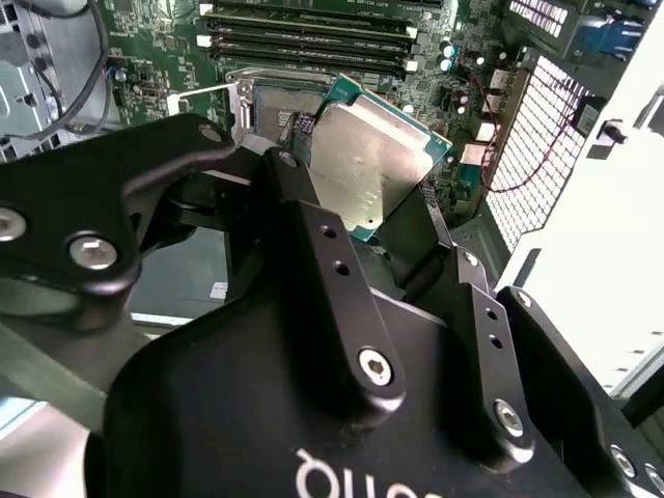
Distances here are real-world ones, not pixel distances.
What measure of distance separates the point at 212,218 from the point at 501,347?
78 mm

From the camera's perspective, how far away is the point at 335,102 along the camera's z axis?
0.135m

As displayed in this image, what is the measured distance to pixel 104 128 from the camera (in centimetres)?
36.5

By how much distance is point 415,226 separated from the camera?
0.149 m

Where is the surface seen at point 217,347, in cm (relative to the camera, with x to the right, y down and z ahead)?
(-1.8, 1.6, 6.4)

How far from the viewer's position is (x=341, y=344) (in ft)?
0.220

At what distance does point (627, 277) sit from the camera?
448 mm

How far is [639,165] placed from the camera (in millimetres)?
363

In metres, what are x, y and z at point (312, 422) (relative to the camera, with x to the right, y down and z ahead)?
(-0.003, 0.027, 0.063)

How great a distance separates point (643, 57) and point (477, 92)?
157 mm

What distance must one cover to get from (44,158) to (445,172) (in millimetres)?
330

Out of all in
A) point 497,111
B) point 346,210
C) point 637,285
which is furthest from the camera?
point 637,285

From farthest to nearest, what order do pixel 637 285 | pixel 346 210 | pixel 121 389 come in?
pixel 637 285
pixel 346 210
pixel 121 389

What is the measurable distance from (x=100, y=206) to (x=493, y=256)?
0.897ft

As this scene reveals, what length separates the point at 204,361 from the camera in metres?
0.061

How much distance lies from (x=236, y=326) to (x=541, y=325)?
0.297 feet

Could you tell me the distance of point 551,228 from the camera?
0.213 m

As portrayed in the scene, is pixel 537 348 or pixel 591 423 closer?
pixel 591 423

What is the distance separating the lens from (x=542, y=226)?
0.708 feet

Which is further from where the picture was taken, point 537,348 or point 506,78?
point 506,78

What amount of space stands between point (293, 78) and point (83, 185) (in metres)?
0.270

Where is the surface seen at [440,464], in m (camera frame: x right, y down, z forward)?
(0.018, 0.036, 0.067)
